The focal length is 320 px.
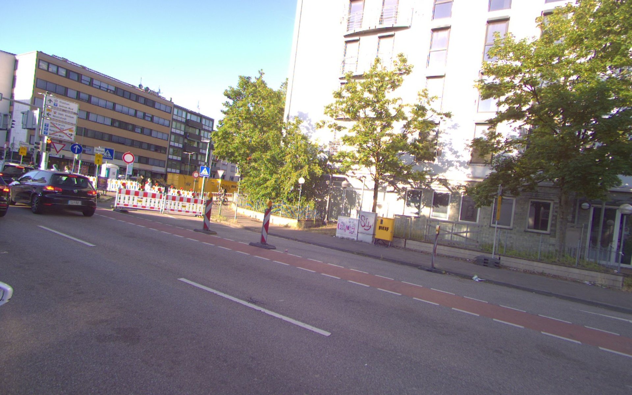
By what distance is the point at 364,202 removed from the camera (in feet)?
69.7

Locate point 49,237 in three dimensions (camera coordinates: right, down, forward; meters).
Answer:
(-6.12, 0.68, 7.43)

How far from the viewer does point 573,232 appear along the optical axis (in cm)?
1414

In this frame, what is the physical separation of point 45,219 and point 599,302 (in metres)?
16.2

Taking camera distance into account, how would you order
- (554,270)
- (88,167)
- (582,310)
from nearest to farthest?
(582,310) < (554,270) < (88,167)

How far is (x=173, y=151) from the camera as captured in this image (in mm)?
74695

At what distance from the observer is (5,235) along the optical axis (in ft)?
23.3

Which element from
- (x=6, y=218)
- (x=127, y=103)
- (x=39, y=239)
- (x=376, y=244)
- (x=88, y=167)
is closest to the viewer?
(x=39, y=239)

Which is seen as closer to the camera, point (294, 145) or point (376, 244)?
point (376, 244)

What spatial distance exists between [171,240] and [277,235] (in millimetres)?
5746

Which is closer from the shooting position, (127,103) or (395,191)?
(395,191)

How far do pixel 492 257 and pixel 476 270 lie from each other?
161cm

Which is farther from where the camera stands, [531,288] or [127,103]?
[127,103]

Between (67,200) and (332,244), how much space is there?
962 cm

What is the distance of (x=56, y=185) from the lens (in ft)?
35.7

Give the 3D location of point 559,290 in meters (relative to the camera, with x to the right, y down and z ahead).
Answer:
(7.23, 2.41, 9.68)

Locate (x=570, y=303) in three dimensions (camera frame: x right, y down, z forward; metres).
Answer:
(6.56, 2.44, 8.44)

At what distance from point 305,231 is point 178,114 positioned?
6566cm

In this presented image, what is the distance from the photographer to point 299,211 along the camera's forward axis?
69.6ft

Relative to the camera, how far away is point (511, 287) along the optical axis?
9.70 meters

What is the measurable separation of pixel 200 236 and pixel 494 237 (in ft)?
49.4

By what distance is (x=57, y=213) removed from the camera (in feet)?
38.9

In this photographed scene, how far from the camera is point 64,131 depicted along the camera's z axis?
22.6 m
